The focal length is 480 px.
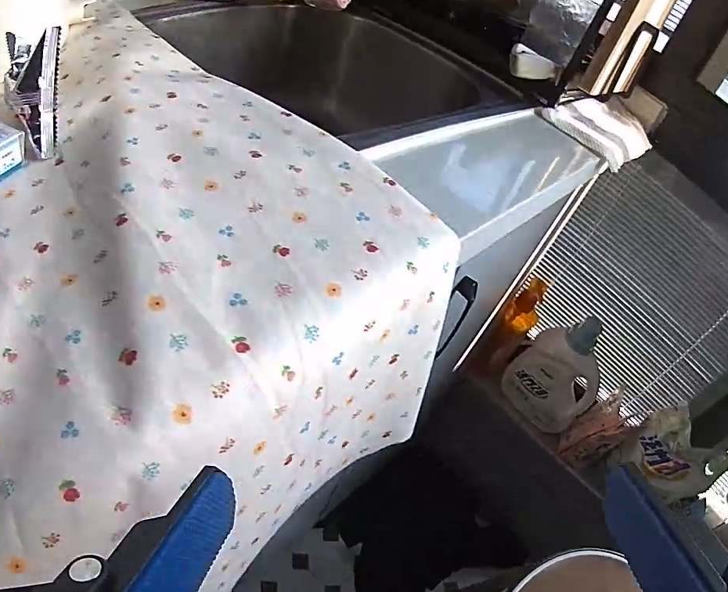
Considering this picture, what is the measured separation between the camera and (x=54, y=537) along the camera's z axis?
126 mm

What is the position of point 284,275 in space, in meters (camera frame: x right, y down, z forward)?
(-0.036, -0.010, 0.216)

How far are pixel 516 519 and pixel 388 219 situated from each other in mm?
985

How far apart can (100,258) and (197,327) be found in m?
0.06

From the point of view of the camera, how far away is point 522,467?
0.91m

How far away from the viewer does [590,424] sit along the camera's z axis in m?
0.78

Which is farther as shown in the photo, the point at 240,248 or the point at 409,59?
the point at 409,59

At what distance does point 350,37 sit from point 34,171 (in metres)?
0.45

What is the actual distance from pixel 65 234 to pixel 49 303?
4.4 cm

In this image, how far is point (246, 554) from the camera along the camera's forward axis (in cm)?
25.9

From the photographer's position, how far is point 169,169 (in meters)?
0.24

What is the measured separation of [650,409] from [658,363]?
11.2cm

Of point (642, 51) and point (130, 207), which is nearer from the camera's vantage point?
point (130, 207)

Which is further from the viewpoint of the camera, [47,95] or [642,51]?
[642,51]

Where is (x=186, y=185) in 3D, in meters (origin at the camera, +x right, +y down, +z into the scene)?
(-0.092, -0.057, 0.232)

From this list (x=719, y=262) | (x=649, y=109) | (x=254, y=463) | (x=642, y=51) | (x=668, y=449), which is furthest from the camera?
(x=668, y=449)

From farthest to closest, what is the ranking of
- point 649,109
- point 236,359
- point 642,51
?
1. point 649,109
2. point 642,51
3. point 236,359

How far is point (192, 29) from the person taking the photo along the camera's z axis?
18.50 inches

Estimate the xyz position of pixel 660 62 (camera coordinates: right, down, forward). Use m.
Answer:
(0.405, -0.345, 0.530)

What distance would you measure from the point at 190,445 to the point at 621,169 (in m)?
0.73

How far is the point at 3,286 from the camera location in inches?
6.88

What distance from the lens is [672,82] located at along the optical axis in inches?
20.92

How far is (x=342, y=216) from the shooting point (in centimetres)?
25.2
